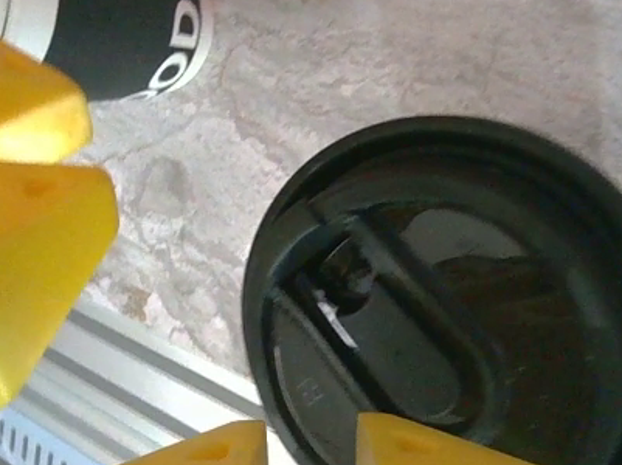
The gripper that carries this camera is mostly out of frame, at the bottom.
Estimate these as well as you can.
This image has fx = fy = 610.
**Question:** find the forward offset of the lid at (467, 309) from the fingertips along the gripper's pointing direction
(in m) Reply in plain English.
**Answer:** Along the tool axis, the lid at (467, 309) sits beyond the tool tip by 0.018 m.

**Question:** How far apart sideways are the gripper tips and the lid at (467, 309), and in what direction (m)? Reply in plain English.
**Answer:** For the fingers to line up with the lid at (467, 309), the hand should shift 0.027 m to the right.

**Question:** Where does the lid at (467, 309) lie vertically with respect to the gripper's line of approach, according to the wrist camera (m)? Reply in plain English.
**Answer:** On the wrist cam picture, the lid at (467, 309) is away from where the fingers aim, vertically, by 0.013 m up.

